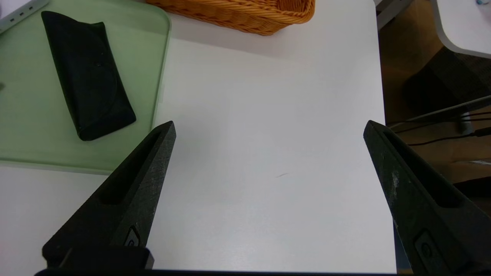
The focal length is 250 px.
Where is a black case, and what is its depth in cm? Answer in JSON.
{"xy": [98, 102], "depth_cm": 31.8}
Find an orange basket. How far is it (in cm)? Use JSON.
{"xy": [258, 16], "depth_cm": 36.3}
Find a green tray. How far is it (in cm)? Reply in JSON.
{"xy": [40, 141], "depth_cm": 32.2}
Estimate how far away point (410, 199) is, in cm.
8.2
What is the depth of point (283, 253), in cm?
36.2
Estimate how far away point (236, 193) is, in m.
0.37
